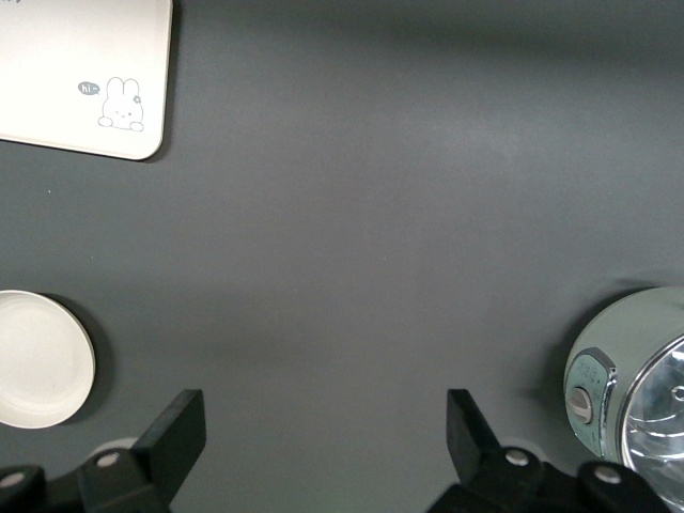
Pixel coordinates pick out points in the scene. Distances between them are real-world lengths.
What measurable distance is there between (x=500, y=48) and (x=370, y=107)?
0.17 metres

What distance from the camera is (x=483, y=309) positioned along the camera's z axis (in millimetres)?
542

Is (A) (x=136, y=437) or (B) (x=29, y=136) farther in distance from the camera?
(A) (x=136, y=437)

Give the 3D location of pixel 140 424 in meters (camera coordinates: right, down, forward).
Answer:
(-0.297, 0.243, 0.597)

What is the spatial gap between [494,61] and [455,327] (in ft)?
1.10

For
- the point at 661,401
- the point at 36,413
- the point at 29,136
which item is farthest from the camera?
the point at 36,413

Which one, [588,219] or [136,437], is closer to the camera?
[588,219]

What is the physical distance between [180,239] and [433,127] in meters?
0.36

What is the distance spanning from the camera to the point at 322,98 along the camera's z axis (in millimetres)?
511

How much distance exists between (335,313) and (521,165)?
30.2cm

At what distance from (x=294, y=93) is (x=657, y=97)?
43.7cm

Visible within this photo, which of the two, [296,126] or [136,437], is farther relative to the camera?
[136,437]

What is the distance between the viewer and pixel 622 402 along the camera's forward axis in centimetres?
41.5

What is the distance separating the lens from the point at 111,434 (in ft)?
1.98

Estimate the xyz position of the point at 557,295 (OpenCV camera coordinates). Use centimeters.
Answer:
(27.6, 4.9, 53.4)

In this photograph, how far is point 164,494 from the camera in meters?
0.12

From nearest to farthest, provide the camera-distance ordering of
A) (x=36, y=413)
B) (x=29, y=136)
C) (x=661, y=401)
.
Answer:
1. (x=661, y=401)
2. (x=29, y=136)
3. (x=36, y=413)

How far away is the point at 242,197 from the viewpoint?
0.54 meters

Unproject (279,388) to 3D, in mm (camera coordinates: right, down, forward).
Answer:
(-91, 182, 576)

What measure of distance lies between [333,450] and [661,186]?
0.55 metres

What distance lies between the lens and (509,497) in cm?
8.9

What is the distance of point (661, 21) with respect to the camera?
0.48 meters

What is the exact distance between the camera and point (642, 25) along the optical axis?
478mm
